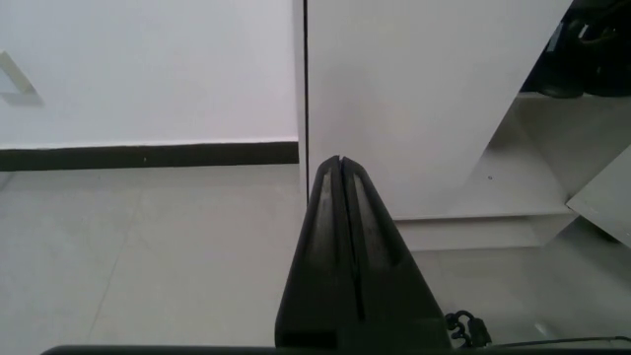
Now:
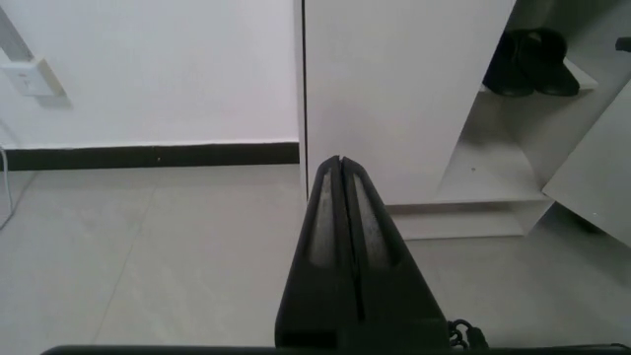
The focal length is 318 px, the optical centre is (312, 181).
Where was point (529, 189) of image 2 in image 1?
[552, 202]
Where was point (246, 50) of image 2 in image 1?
[238, 42]
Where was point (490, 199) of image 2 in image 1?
[509, 213]
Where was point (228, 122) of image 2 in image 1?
[219, 121]
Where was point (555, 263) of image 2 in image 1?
[573, 278]
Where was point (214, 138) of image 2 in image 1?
[205, 137]
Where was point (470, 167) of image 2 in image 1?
[487, 175]
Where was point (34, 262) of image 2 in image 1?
[9, 278]
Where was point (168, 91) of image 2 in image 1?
[150, 87]
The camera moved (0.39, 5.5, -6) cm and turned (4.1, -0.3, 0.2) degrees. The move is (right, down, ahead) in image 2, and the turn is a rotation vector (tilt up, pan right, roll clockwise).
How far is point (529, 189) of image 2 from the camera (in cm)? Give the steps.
Same point in image 1: (552, 202)
Lens distortion: small
Corrected for the turn = (552, 202) rotated by (-4.1, 0.3, -0.2) degrees = (556, 224)
Shift in y = 224 - 189 = 35 px
Pixels from centre = 224 - 181 = 43 px
Depth = (focal length * move down - pixels from centre * move ahead) / shift = (318 * 5.5 - 43 * (-6)) / 35 = (1749 - (-258)) / 35 = 2007 / 35 = 57.3 cm
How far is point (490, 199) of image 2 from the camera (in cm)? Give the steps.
Same point in image 1: (509, 213)
Lens distortion: small
Corrected for the turn = (509, 213) rotated by (-4.1, 0.3, -0.2) degrees = (513, 236)
Shift in y = 236 - 199 = 37 px
Pixels from centre = 236 - 181 = 55 px
Depth = (focal length * move down - pixels from centre * move ahead) / shift = (318 * 5.5 - 55 * (-6)) / 37 = (1749 - (-330)) / 37 = 2079 / 37 = 56.2 cm
